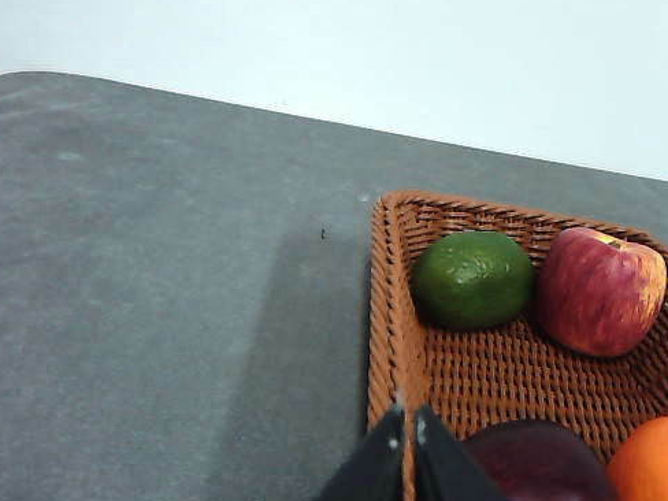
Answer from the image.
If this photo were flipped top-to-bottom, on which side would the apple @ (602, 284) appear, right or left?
Right.
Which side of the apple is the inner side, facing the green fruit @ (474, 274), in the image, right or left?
Left.
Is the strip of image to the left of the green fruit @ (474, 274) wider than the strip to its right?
Yes.
